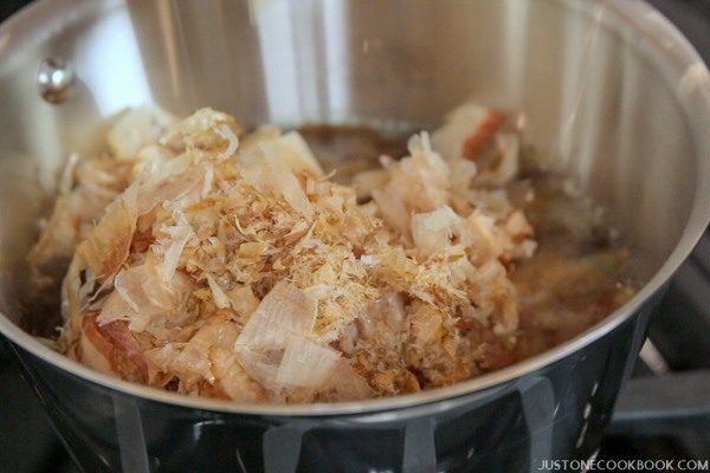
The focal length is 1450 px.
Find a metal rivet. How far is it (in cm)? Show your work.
Position in the image: (55, 79)
Edges: (55, 58), (55, 103)
Size in the image = 103 − 58 = 45 px
Real size ≈ 1.2 cm
Distance from the camera = focal length × real size / size in the image = 1450 × 1.2 / 45 = 38.7 cm
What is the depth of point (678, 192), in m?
0.346
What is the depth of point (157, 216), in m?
0.328
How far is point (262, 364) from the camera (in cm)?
30.4
